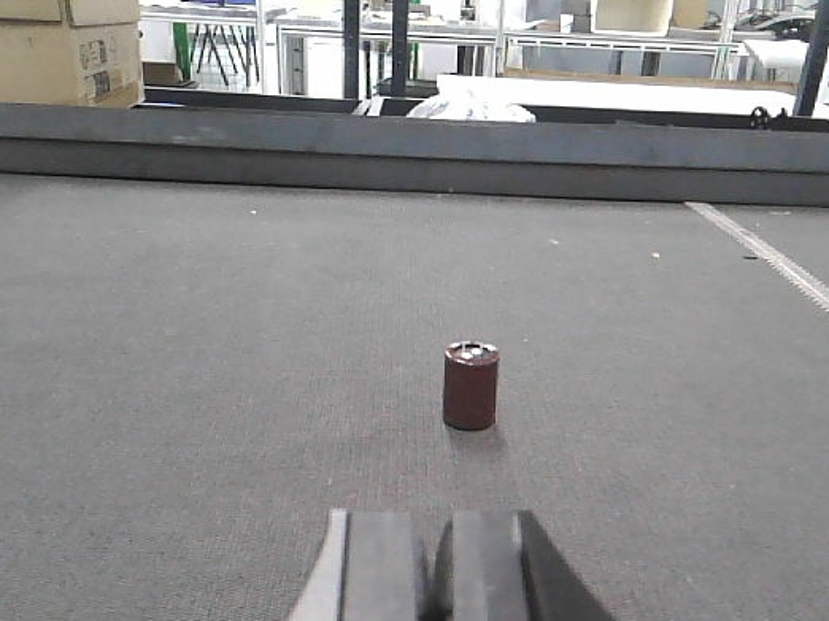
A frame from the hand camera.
* **the cylindrical capacitor located at x=472, y=361 breadth (centimetres):** 3
* **the cylindrical capacitor located at x=472, y=361 long side (centimetres):** 5
* **camera-nearest of the cardboard box located at x=16, y=51 and the cylindrical capacitor located at x=472, y=361:** cylindrical capacitor
